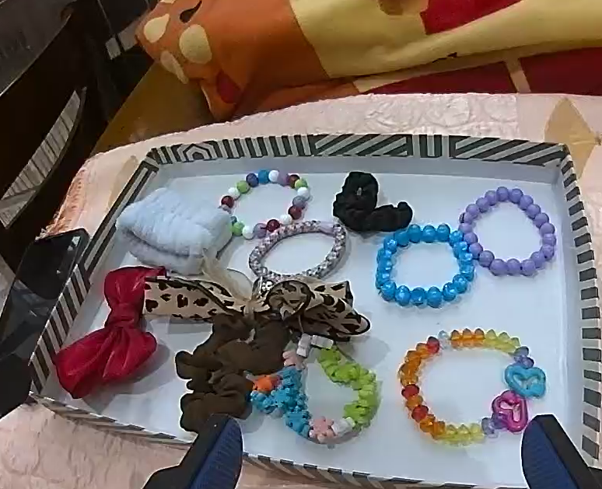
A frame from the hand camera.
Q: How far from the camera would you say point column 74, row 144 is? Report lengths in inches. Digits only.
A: 24.5
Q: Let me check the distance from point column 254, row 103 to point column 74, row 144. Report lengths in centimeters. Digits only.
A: 34.8
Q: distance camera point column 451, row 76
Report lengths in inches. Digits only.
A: 14.5
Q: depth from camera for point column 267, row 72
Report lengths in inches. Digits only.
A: 15.2
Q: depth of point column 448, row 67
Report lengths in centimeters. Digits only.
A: 36.7
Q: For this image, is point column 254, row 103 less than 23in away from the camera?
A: yes
